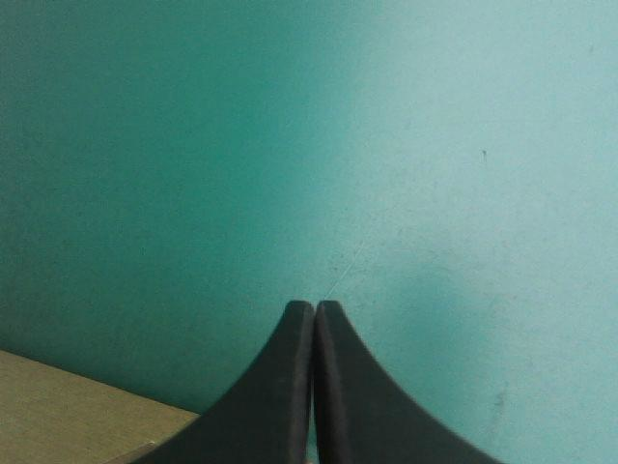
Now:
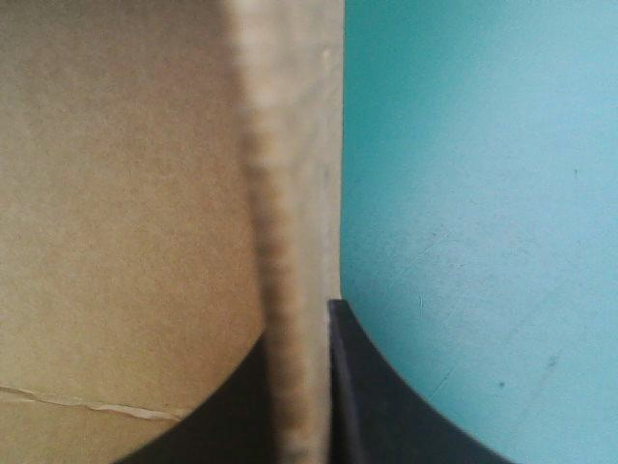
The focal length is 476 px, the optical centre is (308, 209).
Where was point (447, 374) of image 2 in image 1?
hidden
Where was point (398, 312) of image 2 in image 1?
hidden
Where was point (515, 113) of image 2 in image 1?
[398, 92]
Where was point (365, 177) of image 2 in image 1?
[242, 214]
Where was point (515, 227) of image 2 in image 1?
[426, 240]
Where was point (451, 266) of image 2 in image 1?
[364, 306]
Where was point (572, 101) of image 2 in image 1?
[462, 61]
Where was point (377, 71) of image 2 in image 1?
[225, 72]
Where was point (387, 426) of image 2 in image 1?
on the gripper
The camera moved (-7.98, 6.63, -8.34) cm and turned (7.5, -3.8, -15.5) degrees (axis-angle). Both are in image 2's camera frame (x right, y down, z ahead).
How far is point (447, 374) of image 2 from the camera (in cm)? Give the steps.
In image 1: hidden, so can't triangulate
Depth ≈ 35.1 cm
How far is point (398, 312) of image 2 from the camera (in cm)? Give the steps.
In image 1: hidden, so can't triangulate
Depth ≈ 37.4 cm
